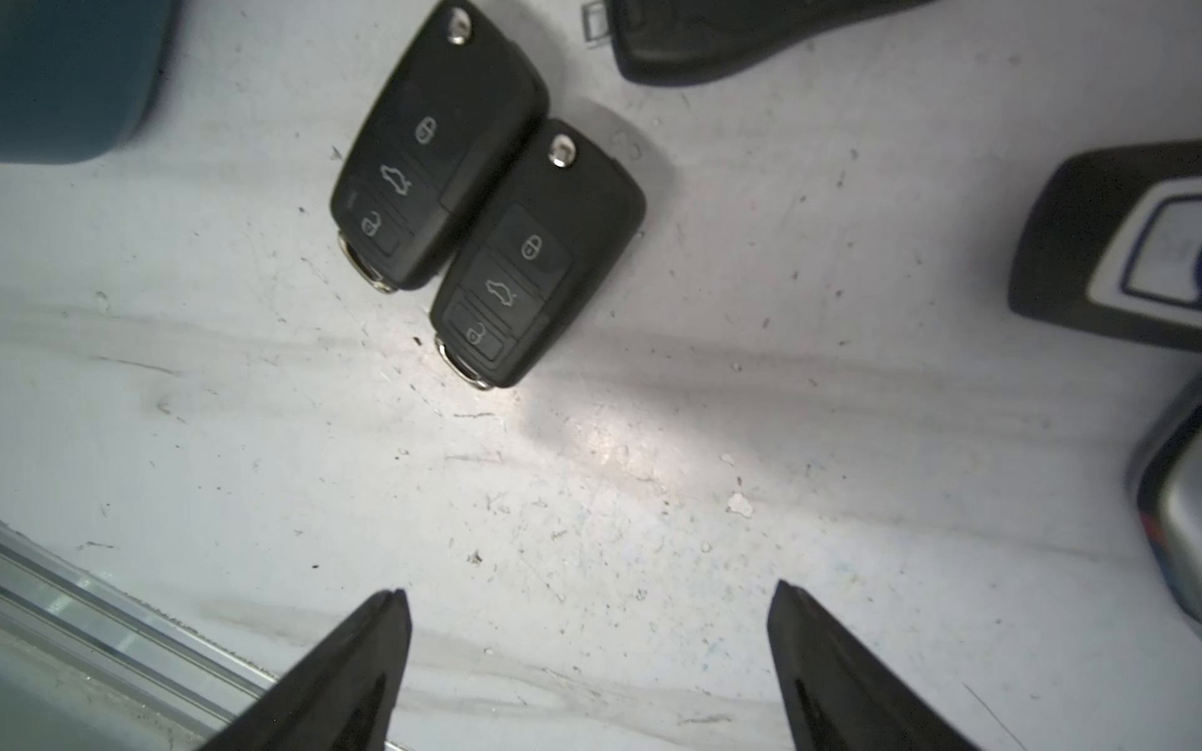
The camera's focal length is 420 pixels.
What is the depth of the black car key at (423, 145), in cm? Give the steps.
True span ≈ 3.3 cm
Edges: (372, 111), (488, 190)
Span in the image = √((488 − 372)² + (190 − 111)²) = 140 px
Depth = focal length × true span / span in the image = 420 × 3.3 / 140 = 9.9 cm
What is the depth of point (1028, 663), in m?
0.131
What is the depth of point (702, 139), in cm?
10.7
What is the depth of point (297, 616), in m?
0.178
